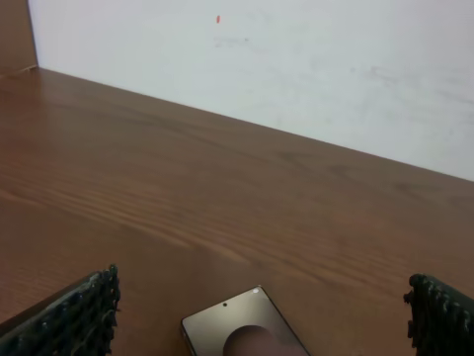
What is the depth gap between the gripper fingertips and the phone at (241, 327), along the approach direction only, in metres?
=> 0.104 metres
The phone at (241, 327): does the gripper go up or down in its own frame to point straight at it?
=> down
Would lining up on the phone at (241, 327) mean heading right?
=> nope
